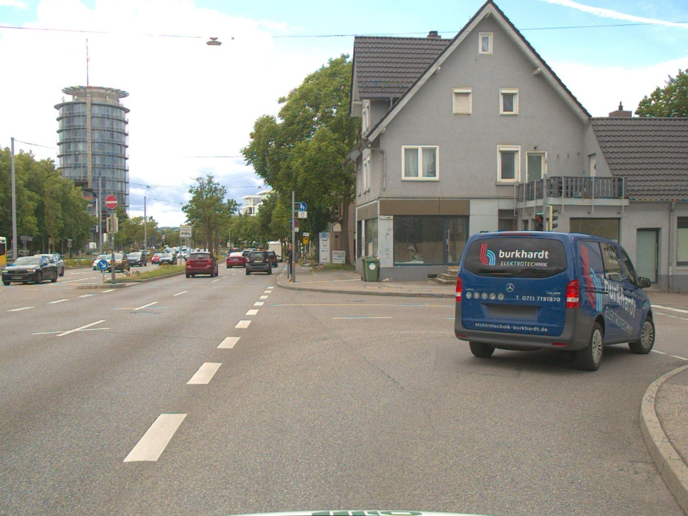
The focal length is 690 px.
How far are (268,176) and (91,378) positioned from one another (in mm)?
42630

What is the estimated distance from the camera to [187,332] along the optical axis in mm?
13106

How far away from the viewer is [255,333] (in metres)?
13.1

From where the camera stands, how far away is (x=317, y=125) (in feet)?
157

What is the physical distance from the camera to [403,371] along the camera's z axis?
30.2ft

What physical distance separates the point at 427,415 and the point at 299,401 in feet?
4.42

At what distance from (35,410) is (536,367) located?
669 cm

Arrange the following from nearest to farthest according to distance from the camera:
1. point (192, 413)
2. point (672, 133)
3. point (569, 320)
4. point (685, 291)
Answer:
1. point (192, 413)
2. point (569, 320)
3. point (685, 291)
4. point (672, 133)

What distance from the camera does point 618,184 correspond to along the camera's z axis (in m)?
27.6

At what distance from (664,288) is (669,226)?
7.71 ft

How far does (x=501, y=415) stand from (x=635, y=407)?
1582mm

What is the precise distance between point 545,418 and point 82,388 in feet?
16.1

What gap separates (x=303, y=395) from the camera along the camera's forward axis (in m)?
7.45

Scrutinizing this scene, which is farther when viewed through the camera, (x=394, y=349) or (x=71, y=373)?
(x=394, y=349)

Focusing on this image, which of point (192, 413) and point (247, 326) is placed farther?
point (247, 326)

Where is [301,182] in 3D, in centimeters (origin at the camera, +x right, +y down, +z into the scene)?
(-282, -474, 4552)

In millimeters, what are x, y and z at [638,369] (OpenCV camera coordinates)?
(4325, 1555, 10303)

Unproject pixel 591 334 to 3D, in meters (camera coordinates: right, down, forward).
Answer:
(3.36, 0.99, 9.51)

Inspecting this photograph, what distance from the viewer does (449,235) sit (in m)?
31.5

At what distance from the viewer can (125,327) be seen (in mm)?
13946

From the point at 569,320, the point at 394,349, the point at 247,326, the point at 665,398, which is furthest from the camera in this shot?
the point at 247,326

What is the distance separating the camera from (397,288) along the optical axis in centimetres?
2637
